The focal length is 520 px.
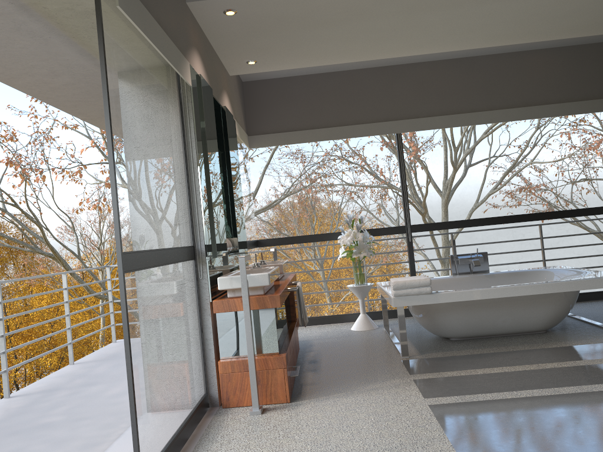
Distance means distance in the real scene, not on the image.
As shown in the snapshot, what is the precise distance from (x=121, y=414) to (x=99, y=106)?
2450 mm

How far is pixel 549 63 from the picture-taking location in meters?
6.14

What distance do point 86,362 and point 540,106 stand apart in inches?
227

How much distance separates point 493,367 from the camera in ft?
12.4

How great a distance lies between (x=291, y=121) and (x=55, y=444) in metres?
4.27

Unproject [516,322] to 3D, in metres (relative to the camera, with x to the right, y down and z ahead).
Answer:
(1.88, 0.89, 4.56)

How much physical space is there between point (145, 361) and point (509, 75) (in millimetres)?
5081

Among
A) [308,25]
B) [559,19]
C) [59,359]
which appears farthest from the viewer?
[59,359]

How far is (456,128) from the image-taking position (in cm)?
805

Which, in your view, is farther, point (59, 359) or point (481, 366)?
point (59, 359)

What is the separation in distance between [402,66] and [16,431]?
17.2 ft

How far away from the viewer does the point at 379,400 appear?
3.28 m

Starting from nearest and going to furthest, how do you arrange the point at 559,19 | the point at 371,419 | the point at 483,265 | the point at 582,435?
the point at 582,435 < the point at 371,419 < the point at 559,19 < the point at 483,265

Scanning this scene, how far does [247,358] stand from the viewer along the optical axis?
3.46 m

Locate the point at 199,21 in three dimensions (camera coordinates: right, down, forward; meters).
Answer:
(-0.78, -1.52, 3.99)

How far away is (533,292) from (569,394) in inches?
51.0

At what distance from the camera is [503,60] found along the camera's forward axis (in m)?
6.17

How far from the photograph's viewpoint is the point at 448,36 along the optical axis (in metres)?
4.84

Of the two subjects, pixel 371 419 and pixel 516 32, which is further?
pixel 516 32

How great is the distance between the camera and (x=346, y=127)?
6.22 m

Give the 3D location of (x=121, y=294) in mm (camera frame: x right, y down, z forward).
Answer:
(-770, 316, 2235)

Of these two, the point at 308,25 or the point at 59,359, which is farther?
the point at 59,359

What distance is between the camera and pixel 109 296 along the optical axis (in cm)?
640
